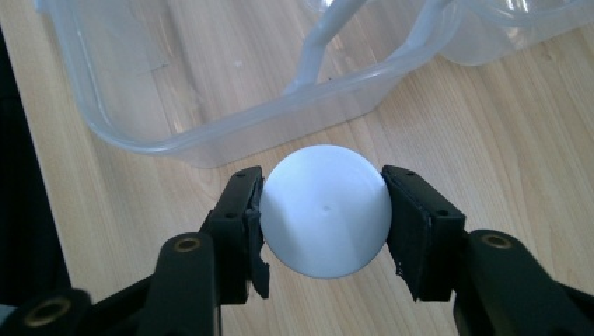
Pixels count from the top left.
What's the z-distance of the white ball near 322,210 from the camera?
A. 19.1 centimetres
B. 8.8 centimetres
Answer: B
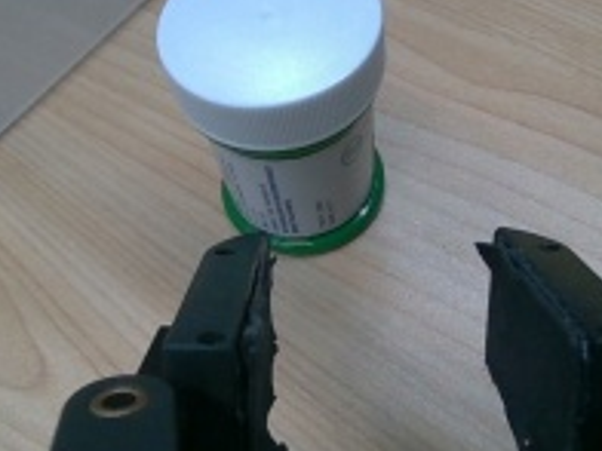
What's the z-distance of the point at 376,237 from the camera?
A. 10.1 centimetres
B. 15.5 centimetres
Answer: B
